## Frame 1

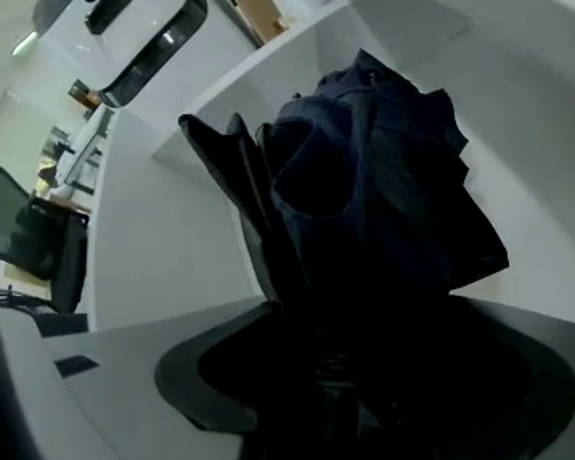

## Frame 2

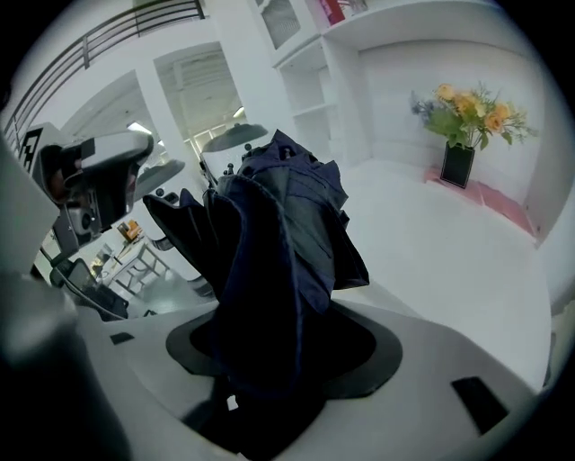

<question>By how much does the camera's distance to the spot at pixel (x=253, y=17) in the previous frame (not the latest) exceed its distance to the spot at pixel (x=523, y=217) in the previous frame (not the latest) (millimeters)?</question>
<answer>400</answer>
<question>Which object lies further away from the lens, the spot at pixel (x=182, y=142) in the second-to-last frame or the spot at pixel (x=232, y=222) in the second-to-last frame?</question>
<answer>spot at pixel (x=232, y=222) in the second-to-last frame</answer>
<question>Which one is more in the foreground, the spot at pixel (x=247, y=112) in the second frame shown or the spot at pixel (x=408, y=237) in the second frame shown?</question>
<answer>spot at pixel (x=408, y=237) in the second frame shown</answer>
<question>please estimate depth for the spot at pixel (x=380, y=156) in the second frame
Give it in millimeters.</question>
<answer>521</answer>
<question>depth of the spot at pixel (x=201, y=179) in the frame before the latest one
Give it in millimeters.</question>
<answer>223</answer>
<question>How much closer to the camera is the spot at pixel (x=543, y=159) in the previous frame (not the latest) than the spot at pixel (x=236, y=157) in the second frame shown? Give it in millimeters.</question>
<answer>738</answer>
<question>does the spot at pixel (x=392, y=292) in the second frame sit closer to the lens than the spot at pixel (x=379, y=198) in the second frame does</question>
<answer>Yes</answer>
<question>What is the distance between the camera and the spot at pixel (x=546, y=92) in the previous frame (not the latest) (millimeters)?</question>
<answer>95</answer>
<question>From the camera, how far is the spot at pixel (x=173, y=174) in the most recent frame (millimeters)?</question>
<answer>681</answer>
